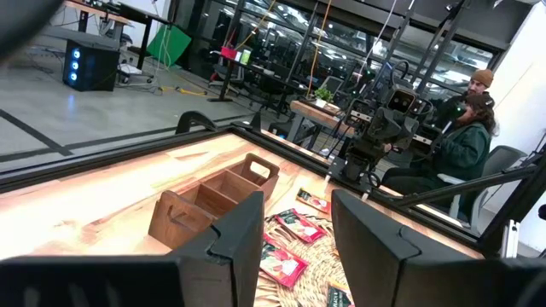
In the gripper frame, how far must I translate up or down so I'm aligned with the red sachet near (x=283, y=265)? Reply in plain English.

To line the gripper up with the red sachet near (x=283, y=265) in its own frame, it must move 0.203 metres down.

